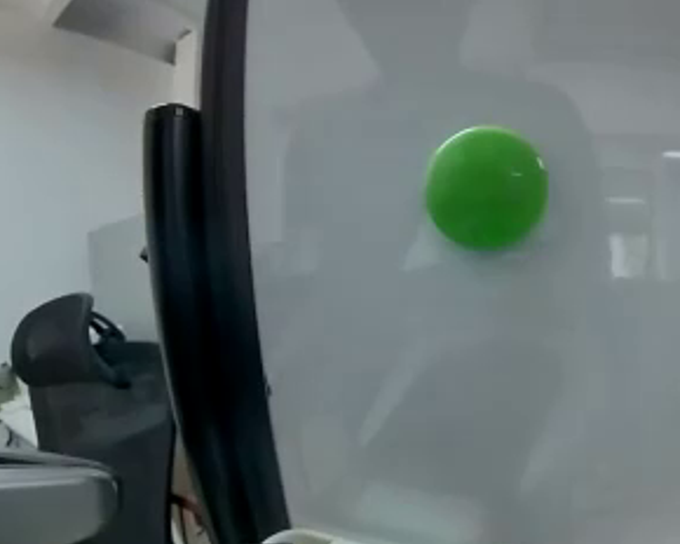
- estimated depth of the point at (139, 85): 251.9cm
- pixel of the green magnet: (486, 191)
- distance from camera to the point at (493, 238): 9.5cm
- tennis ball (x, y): not in the image
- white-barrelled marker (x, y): not in view
